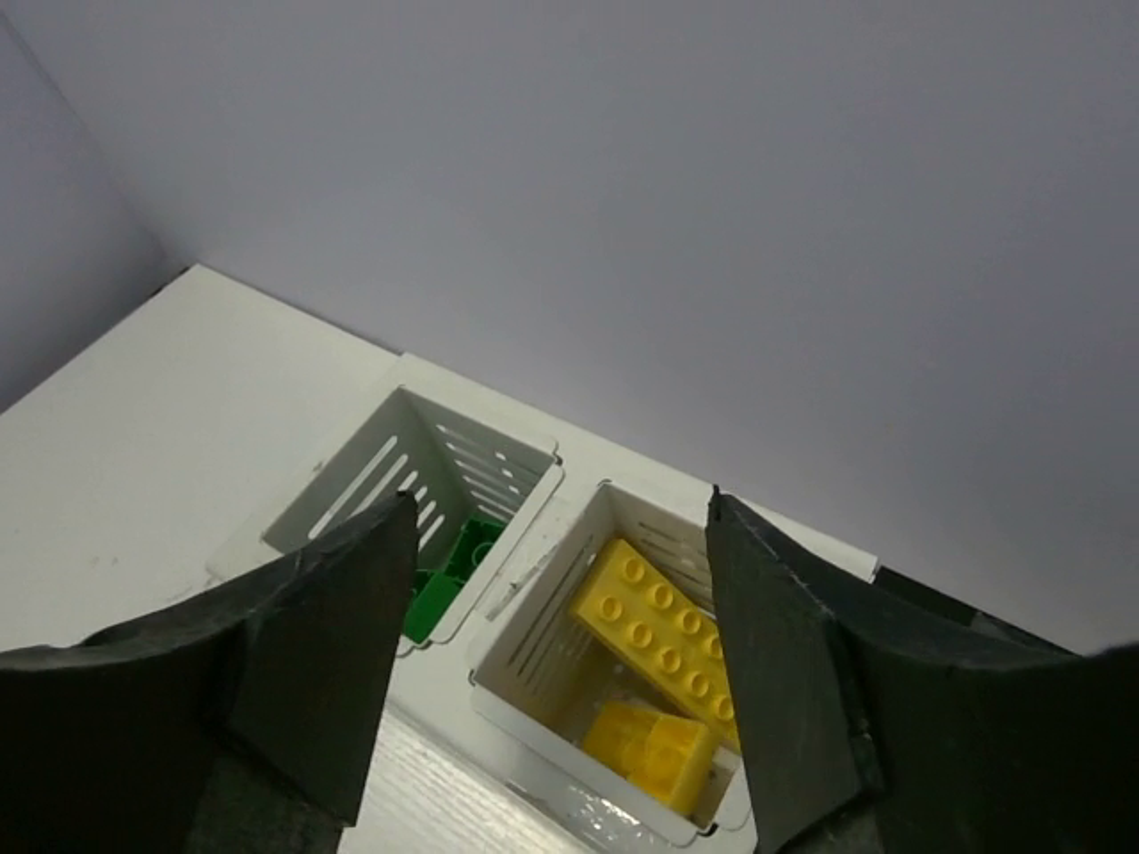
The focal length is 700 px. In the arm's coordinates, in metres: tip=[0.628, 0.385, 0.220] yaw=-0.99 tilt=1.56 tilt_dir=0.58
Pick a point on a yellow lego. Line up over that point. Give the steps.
Yellow lego: pixel (627, 604)
Going straight down, the gripper lands at: (620, 722)
Offset right in the image ≈ 0.008 m
Offset up in the image ≈ 0.026 m
Image right, in the arm's axes = (cos(yaw), sin(yaw)) = (cos(-0.99), sin(-0.99)) = (0.549, -0.836)
Image up, in the arm's axes = (-sin(yaw), cos(yaw)) = (0.836, 0.549)
Move = offset right * image right + offset up * image up = 0.008 * (0.549, -0.836) + 0.026 * (0.836, 0.549) = (0.026, 0.008) m
New position = tip + move = (0.628, 0.385) + (0.026, 0.008) = (0.654, 0.393) m
Length of the move = sqrt(0.026^2 + 0.008^2) = 0.027 m
Already lined up (within 0.02 m)? 0.027 >= 0.02, so no
